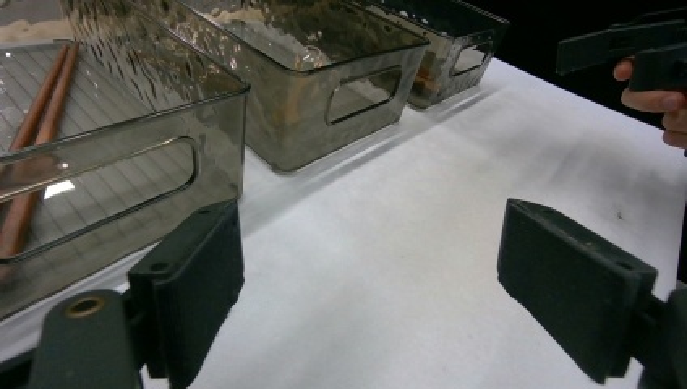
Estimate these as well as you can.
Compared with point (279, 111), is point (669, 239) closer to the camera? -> nope
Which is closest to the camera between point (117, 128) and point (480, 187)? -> point (117, 128)
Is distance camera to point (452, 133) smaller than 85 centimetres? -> yep
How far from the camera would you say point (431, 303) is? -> about 19.4 centimetres
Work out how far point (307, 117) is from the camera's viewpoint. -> about 22.3 centimetres
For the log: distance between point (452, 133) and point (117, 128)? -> about 28.7 centimetres
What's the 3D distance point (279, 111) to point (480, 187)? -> about 17.3 centimetres
